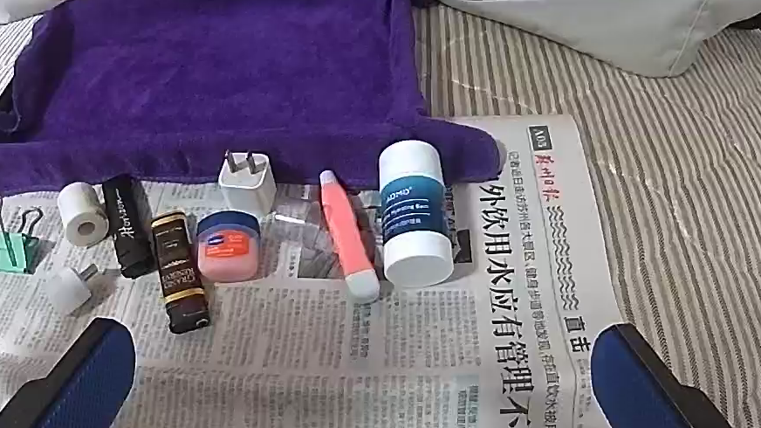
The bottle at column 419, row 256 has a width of 3 centimetres.
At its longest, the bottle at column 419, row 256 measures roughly 8 centimetres.
